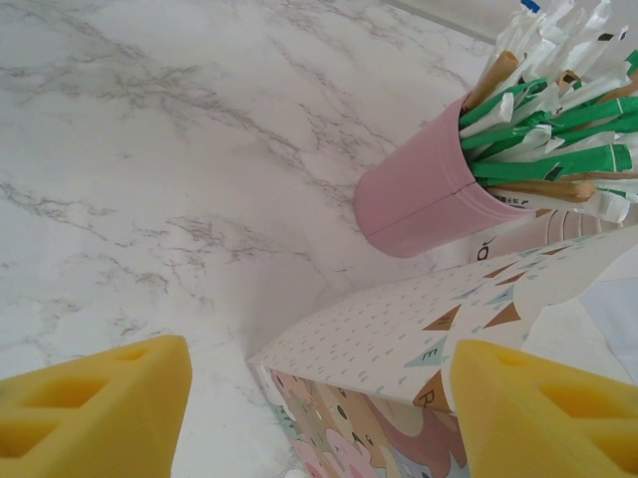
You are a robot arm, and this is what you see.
Can you tell me whether the surface at 426,224 or the surface at 152,450 is closer to the camera?
Answer:
the surface at 152,450
What distance is the surface at 500,129 from the camera at in millimeters? Roughly is fine.
Answer:
225 mm
I want to know how far the surface at 34,383 is from the camera. Give it in millimeters. Roughly is fine.
Answer:
68 mm
Find out if the surface at 593,222 is farther than 400 mm from the camera
Answer:
no
I'd like to know the distance between the surface at 412,238 and the surface at 426,224. Give it in millimeters. Roughly is fine.
Answer:
34 mm
Estimate depth: the surface at 412,238. Give it in millimeters. Roughly is fine.
Answer:
360 mm
Depth to the surface at 405,221, please. Give it in millimeters. Roughly is fine.
Answer:
342 mm
